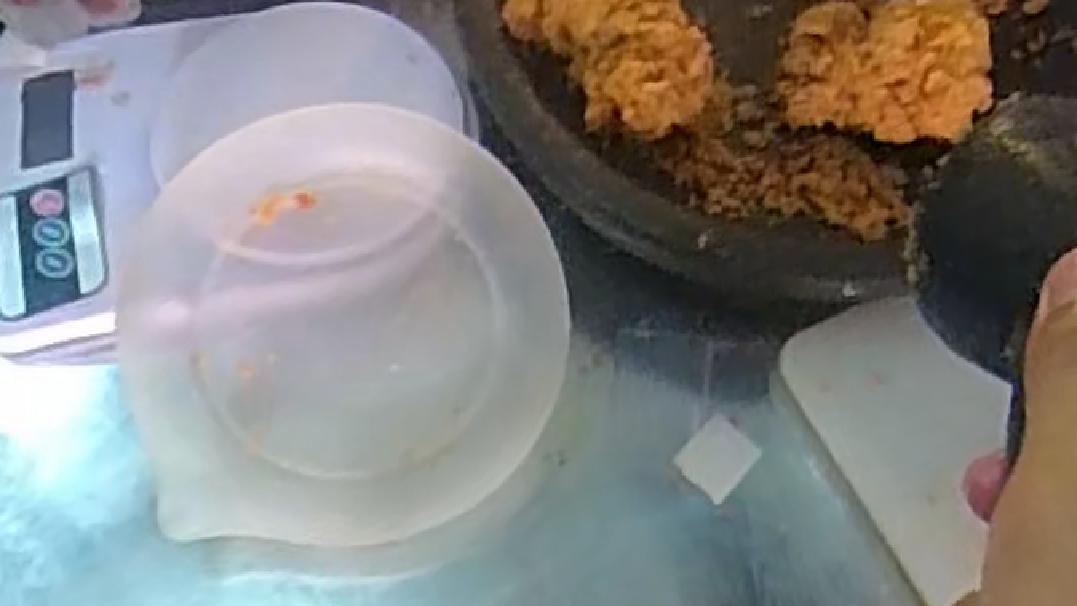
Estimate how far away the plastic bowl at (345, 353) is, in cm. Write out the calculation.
Opposite edges: (117, 325), (570, 325)
Real size: about 17.3 cm
Size in pixels = 570 - 117 = 453 px
Focal length: about 1250 px
Distance from the camera = focal length * real size / size in pixels = 1250 * 17.3 / 453 = 47.7 cm
